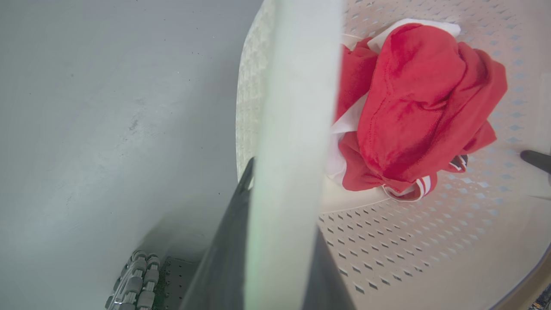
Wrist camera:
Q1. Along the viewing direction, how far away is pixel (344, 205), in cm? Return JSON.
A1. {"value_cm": 27.6}

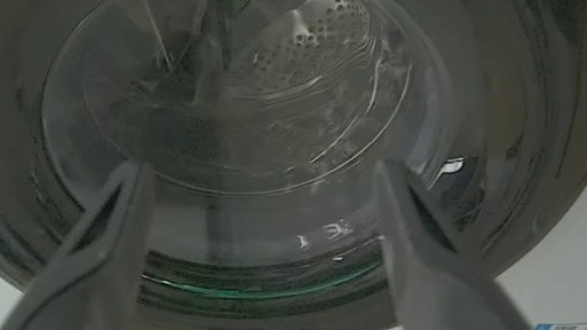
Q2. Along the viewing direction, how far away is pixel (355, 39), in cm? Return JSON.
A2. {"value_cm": 43.2}

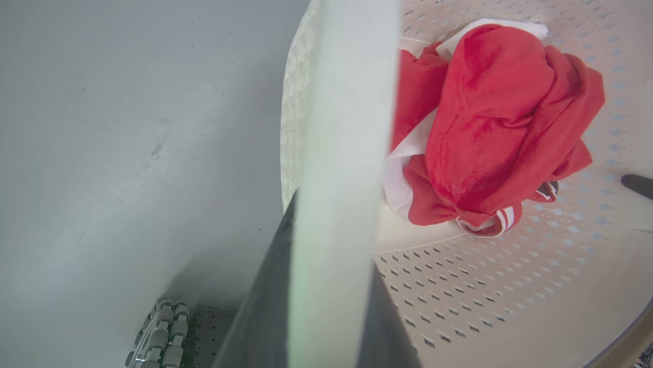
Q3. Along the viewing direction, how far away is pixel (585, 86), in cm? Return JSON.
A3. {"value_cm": 15.6}

